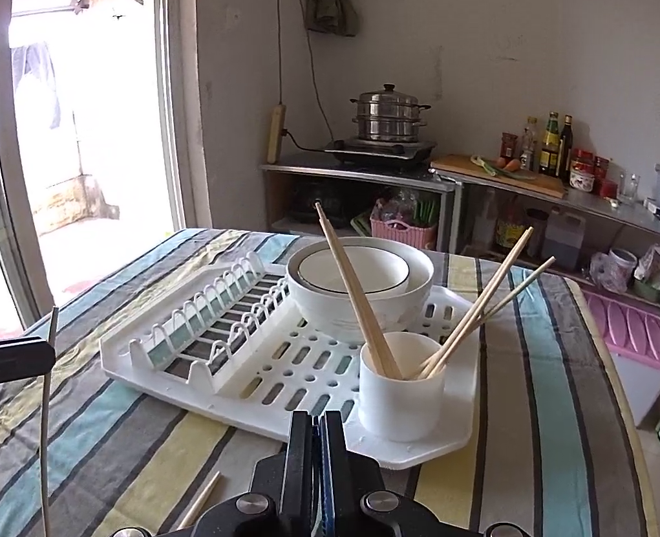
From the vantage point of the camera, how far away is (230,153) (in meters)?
1.354

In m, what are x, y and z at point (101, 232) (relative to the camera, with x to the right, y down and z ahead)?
(-1.938, -0.364, 3.012)

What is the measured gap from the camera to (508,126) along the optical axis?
1435 millimetres

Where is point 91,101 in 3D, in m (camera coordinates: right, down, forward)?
(-1.817, -1.383, 2.519)

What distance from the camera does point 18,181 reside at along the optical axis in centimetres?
79.7

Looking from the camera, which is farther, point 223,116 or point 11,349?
point 223,116

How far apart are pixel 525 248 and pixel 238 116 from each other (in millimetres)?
1199

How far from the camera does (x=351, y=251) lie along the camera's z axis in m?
0.469

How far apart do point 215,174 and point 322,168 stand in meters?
0.374

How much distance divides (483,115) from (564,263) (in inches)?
26.24

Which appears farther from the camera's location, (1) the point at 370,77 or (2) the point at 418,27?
(1) the point at 370,77

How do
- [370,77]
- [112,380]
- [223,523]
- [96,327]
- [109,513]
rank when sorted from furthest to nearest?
[370,77] → [96,327] → [112,380] → [109,513] → [223,523]

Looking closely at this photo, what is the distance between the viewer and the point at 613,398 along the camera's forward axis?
32.9cm

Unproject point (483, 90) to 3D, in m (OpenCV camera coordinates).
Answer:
(0.628, -0.744, 1.437)

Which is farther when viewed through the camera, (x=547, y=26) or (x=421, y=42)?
(x=421, y=42)

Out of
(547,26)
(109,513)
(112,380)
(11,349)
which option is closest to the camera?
(11,349)

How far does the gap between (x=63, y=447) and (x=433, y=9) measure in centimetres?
182.8

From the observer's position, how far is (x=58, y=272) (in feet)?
7.689

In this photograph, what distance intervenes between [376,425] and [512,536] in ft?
0.778

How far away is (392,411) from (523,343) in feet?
0.779

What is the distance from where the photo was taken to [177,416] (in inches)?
12.47

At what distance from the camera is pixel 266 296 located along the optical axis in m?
0.472

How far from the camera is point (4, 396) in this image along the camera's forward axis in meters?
0.318
